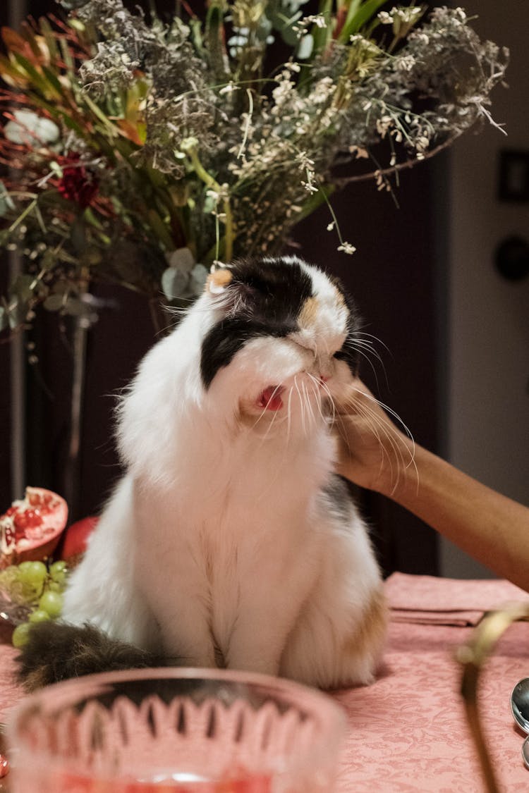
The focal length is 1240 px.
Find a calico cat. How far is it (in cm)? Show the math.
Location: (230, 498)
Edges: (190, 663), (291, 257)
Span in the image = √((291 − 190)² + (663 − 257)²) = 418 px
True span ≈ 34.0 cm
Distance from the camera = focal length × true span / span in the image = 1240 × 34.0 / 418 = 100.9 cm
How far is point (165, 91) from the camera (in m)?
1.136
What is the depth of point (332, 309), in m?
0.974
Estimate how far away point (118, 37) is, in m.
1.136
